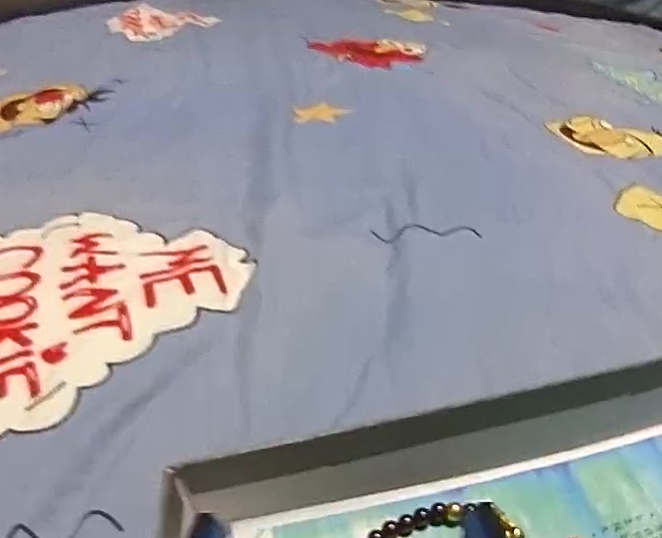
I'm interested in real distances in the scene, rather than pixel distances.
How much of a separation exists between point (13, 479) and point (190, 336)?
0.307 feet

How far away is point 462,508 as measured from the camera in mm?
182

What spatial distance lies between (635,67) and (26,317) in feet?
2.491

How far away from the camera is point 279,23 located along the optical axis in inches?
29.44

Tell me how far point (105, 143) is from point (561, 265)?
0.312m

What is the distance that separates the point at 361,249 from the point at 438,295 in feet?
0.161

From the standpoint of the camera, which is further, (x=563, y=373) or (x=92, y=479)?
(x=563, y=373)

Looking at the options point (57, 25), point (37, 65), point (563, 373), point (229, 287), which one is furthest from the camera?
point (57, 25)

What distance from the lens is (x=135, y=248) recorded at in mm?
301

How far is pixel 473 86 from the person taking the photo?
1.838 ft

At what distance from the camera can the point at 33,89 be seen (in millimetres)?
528

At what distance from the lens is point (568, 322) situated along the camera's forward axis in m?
0.266

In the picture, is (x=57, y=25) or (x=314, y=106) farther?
(x=57, y=25)

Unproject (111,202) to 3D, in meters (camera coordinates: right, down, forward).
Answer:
(-0.126, -0.041, 0.341)

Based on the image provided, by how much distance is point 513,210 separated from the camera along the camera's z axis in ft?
1.152

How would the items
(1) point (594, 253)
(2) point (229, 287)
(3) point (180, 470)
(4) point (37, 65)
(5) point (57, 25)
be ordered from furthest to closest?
(5) point (57, 25), (4) point (37, 65), (1) point (594, 253), (2) point (229, 287), (3) point (180, 470)

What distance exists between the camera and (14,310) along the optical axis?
257 millimetres

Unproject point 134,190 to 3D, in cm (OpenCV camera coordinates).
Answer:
(-11.6, -4.9, 35.3)

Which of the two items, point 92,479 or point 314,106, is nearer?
point 92,479

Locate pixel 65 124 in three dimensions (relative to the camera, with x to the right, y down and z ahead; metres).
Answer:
(-0.208, -0.121, 0.450)

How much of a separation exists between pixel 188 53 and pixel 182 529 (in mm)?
560

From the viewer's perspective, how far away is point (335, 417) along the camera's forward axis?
21.7 centimetres

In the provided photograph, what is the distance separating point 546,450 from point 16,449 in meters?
0.188
